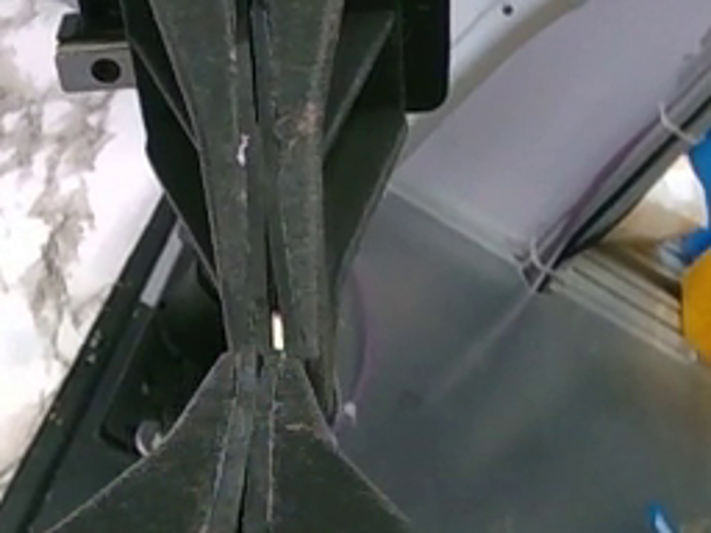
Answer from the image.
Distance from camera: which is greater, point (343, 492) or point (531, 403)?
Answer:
point (531, 403)
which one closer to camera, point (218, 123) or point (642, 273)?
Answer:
point (218, 123)
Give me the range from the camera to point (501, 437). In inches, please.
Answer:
31.3
